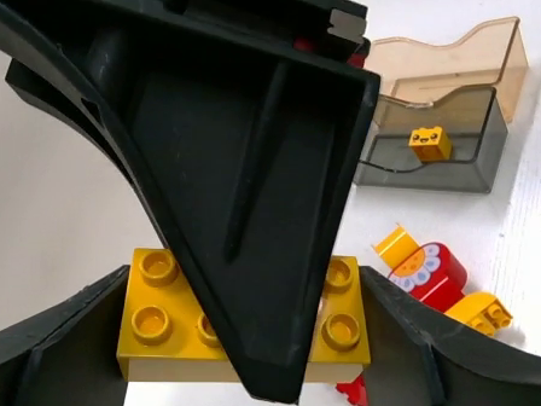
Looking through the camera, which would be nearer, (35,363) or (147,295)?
(35,363)

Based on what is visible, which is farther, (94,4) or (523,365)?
(94,4)

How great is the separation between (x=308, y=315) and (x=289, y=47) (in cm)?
6.3

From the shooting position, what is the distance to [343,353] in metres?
0.120

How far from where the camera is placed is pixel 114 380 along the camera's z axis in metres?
0.116

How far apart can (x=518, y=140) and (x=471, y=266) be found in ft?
0.442

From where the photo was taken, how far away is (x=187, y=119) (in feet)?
0.373

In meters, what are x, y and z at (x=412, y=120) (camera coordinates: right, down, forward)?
(0.158, -0.092, 0.533)

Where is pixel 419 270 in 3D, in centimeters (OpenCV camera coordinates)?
(12.4, 5.6, 39.2)

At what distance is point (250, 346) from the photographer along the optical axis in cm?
10.9

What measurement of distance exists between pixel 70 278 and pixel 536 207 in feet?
1.742

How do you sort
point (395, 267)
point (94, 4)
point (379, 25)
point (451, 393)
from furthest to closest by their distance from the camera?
point (379, 25)
point (395, 267)
point (94, 4)
point (451, 393)

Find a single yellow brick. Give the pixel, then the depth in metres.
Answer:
[157,314], 0.118 metres

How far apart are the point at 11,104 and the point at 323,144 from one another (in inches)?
21.01

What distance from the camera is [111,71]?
0.105 meters

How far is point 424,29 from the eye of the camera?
23.94 inches

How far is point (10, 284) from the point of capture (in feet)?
1.781

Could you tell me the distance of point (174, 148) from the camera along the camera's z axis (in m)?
0.112
